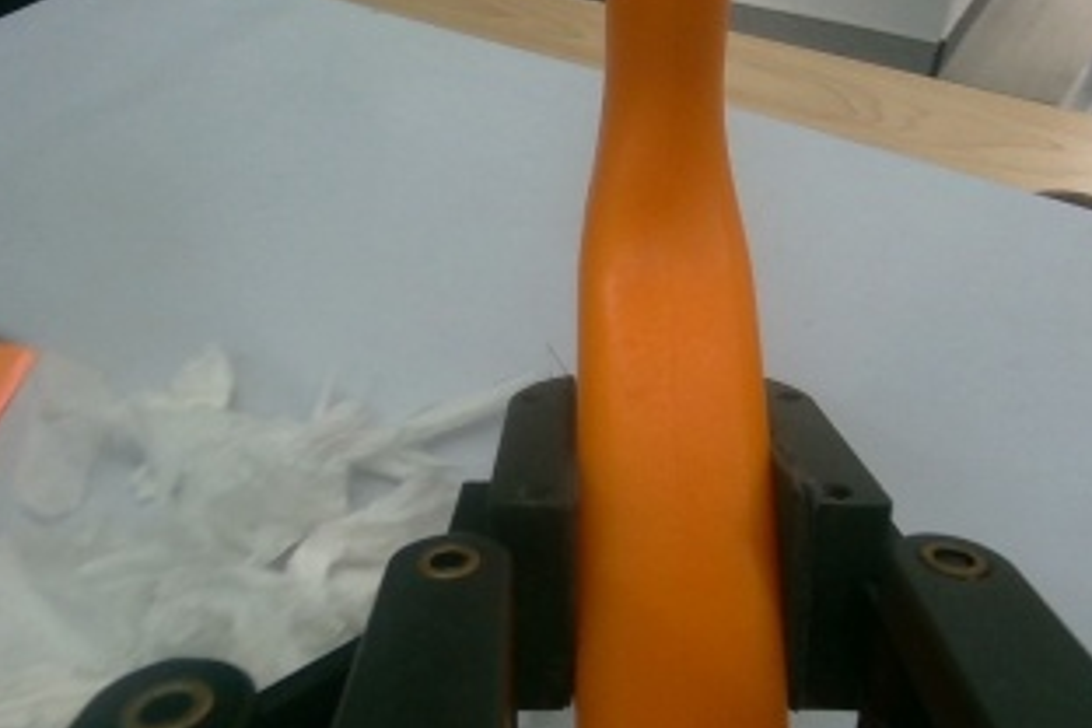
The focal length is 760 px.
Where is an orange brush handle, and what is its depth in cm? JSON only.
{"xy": [684, 722], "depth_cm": 7.5}
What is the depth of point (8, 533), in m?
0.204
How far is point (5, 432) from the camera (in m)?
0.229
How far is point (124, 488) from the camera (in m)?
0.210
